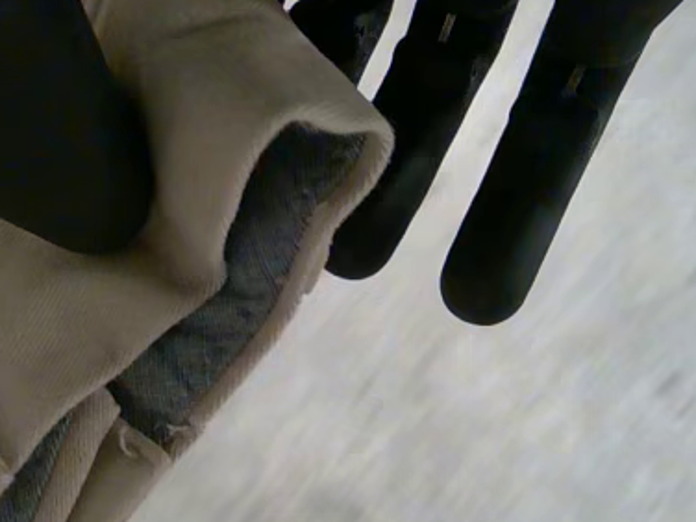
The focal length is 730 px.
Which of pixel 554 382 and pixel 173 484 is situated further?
pixel 554 382

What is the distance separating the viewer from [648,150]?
76.9 cm

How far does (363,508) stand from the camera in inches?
21.67

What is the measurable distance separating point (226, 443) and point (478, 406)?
0.21 m

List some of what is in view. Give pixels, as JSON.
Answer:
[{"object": "waistband", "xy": [230, 84]}]

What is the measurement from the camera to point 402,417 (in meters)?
0.59

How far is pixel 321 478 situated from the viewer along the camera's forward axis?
1.813ft

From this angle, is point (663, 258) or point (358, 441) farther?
point (663, 258)

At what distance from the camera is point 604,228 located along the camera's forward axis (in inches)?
28.27

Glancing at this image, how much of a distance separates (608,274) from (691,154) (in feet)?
0.59

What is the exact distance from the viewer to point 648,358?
2.191 ft

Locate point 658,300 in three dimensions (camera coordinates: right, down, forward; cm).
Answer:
(27.8, 3.7, 69.6)

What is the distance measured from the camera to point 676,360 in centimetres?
67.3

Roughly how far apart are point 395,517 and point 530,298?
23.3cm

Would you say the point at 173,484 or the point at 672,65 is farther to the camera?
the point at 672,65

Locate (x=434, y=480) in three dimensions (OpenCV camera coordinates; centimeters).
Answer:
(6.6, 17.2, 57.4)

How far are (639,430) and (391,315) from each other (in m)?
0.23

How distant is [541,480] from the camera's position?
1.952 ft
